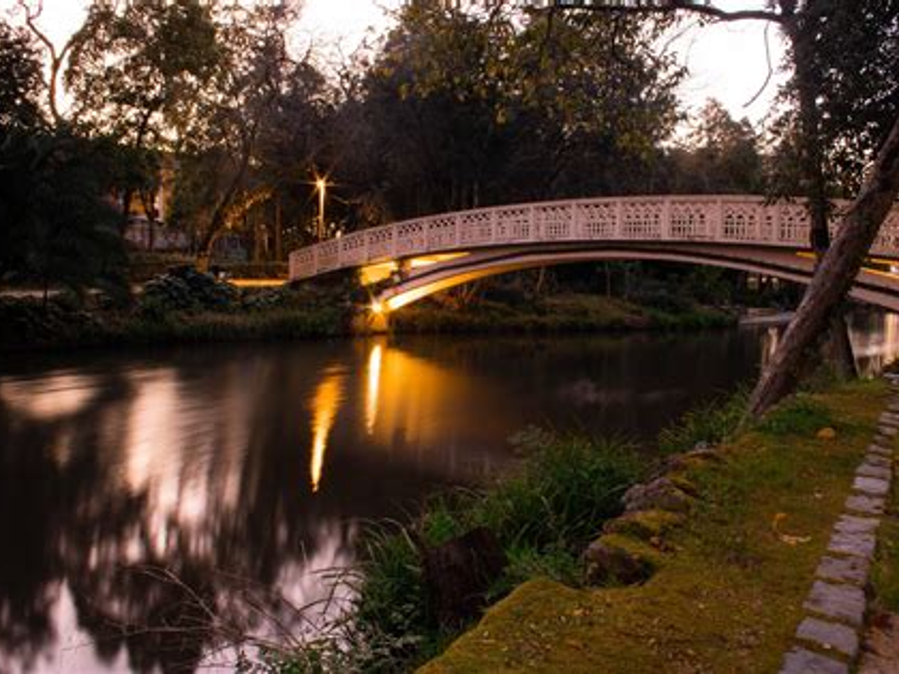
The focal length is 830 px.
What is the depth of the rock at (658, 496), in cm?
365.1
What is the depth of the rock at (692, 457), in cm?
430.5
